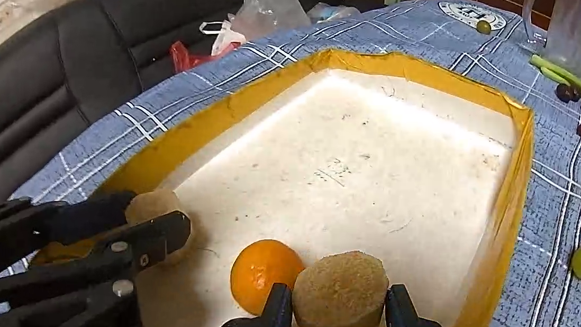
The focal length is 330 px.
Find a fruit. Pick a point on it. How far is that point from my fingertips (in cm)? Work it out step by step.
Where the fingertips would meet: pixel (338, 297), depth ≈ 12.9 cm
Fruit: pixel (265, 262), depth ≈ 13.5 cm
Forward = object depth − fingertip depth = 13.5 − 12.9 = 0.6 cm
Right of the fingertips ≈ -3.1 cm
Down from the fingertips ≈ -1.3 cm
Straight-line distance = √(forward² + right² + down²) = √(0.6² + (-3.1)² + (-1.3)²) = 3.4 cm
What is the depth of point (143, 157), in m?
0.169
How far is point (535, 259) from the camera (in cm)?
16.7
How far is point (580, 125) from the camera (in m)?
0.252
